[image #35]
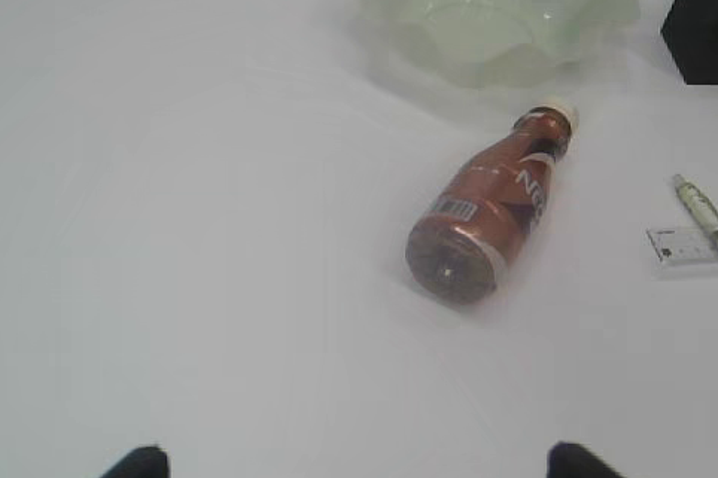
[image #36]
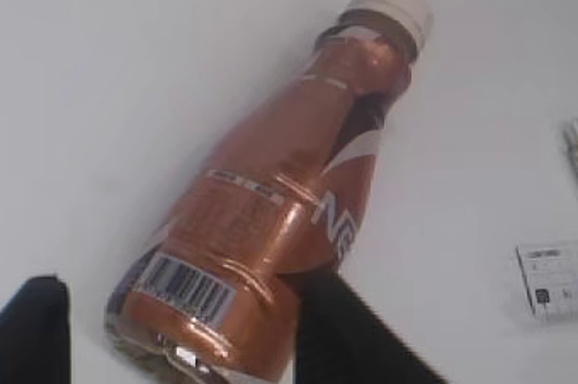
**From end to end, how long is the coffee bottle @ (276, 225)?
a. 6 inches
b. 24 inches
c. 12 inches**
a

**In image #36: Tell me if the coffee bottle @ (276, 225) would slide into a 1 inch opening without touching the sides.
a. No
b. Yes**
a

